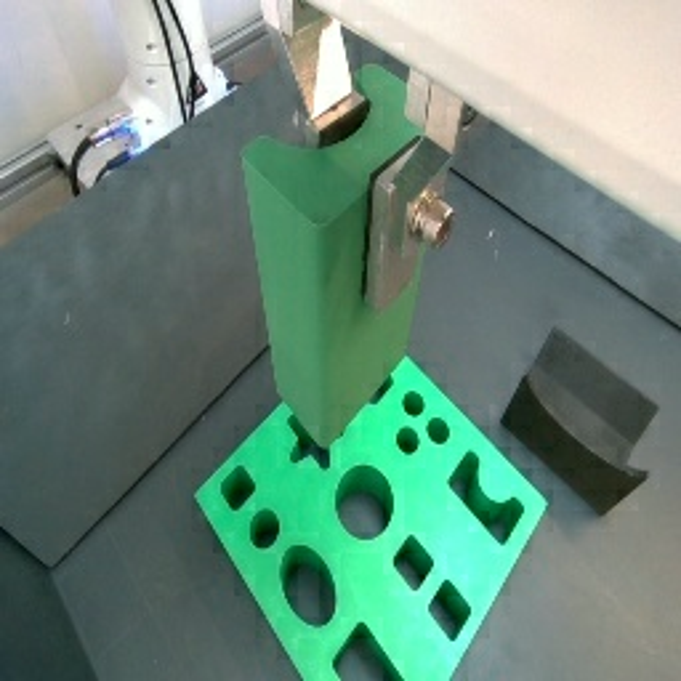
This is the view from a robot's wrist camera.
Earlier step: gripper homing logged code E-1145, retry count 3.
The spot at pixel (368, 51) is how far from the camera, in centimetres? No need to be exact.
=> 53 centimeters
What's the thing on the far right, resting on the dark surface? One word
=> Block
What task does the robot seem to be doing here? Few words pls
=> Inserting a block into a shape board
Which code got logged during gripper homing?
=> E-1145
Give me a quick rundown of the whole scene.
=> A metal gripper is holding a tall green block with a curved notch above a bright green board with cutouts of various shapes. A black block with a curved face lies on the dark grey surface to the right. Part of a white robot with black cables is visible at the top left.
